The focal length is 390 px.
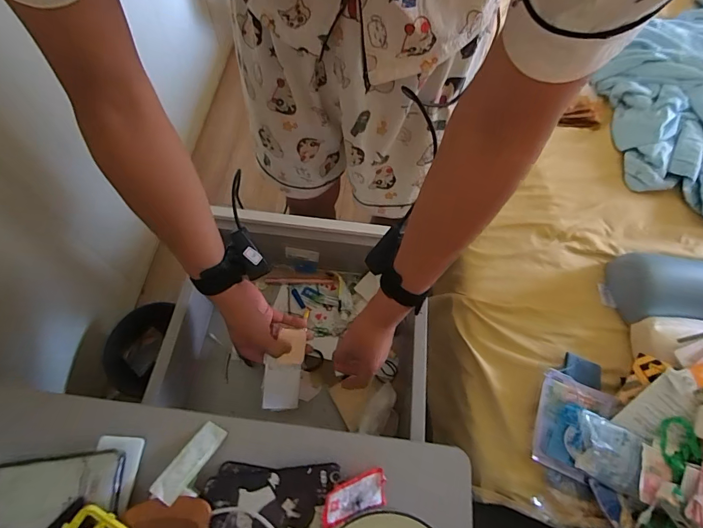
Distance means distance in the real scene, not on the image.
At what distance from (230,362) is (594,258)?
0.745 m

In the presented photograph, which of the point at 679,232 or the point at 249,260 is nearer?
the point at 249,260

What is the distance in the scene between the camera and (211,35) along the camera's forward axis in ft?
5.066

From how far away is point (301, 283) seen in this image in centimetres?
71.3

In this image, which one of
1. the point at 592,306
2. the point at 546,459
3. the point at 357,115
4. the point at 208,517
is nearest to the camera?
the point at 208,517

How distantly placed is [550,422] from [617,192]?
1.858 ft

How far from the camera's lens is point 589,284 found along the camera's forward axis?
80.2cm

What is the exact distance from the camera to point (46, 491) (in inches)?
16.26

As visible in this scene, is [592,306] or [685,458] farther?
[592,306]

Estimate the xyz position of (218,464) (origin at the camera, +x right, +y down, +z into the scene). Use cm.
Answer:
(-15.5, 23.2, 45.0)

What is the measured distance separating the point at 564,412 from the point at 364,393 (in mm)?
315

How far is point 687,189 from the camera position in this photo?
2.818 ft

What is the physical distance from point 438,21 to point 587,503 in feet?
2.281

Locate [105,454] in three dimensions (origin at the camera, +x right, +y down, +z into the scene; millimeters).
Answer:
(-276, 212, 426)

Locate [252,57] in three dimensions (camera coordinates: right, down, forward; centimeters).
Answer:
(-14.3, -29.7, 54.1)

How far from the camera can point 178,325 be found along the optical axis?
0.560m

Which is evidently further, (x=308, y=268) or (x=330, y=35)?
(x=308, y=268)

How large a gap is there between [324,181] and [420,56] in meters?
0.328

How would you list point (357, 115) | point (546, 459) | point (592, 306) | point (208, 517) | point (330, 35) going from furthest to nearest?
1. point (592, 306)
2. point (546, 459)
3. point (357, 115)
4. point (330, 35)
5. point (208, 517)

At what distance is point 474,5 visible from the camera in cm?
43.7

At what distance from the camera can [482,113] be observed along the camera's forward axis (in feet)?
1.042

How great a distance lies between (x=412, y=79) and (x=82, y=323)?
1.046 m

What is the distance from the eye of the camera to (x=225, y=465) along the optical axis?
0.452 m
